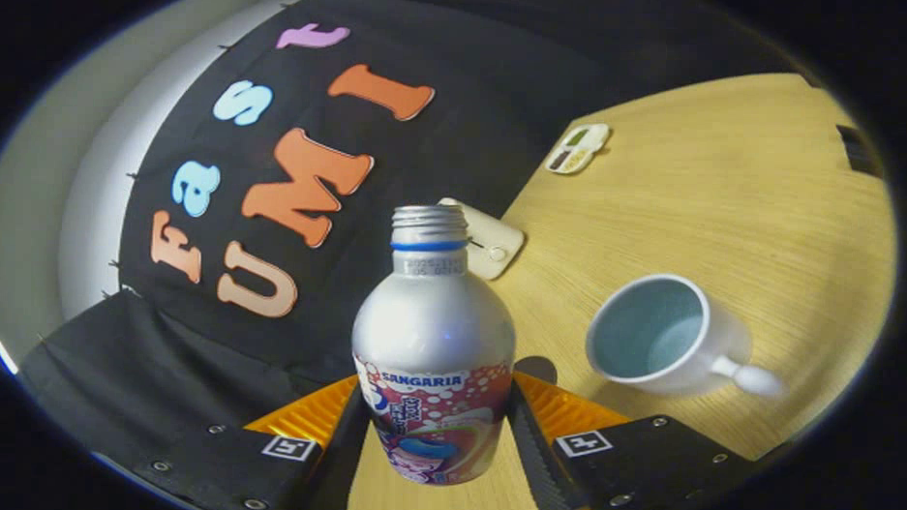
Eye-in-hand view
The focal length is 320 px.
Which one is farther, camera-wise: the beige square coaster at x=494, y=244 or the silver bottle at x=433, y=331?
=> the beige square coaster
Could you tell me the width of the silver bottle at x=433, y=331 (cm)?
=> roughly 5.7 centimeters
